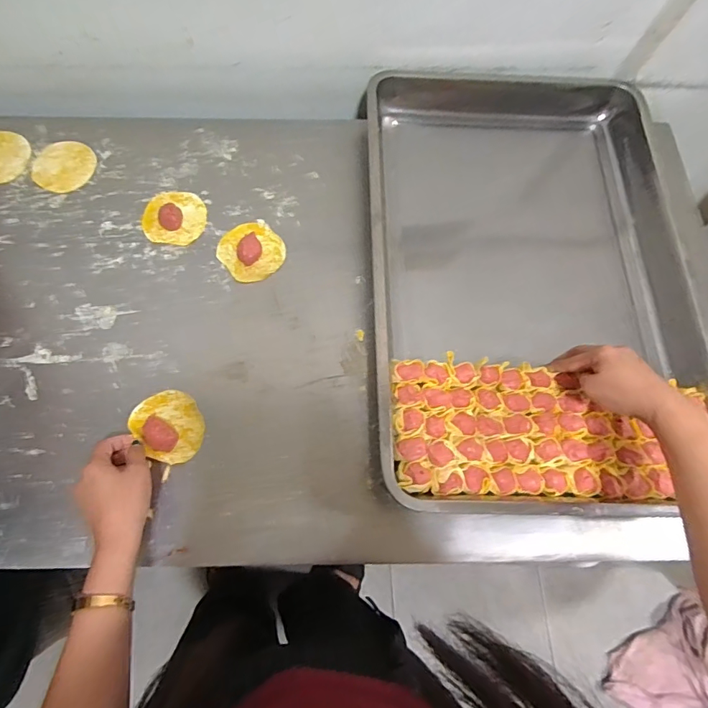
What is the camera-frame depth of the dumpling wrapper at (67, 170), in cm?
63.1
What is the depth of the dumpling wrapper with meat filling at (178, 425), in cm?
51.3
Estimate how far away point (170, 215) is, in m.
0.598
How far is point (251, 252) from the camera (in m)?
0.584
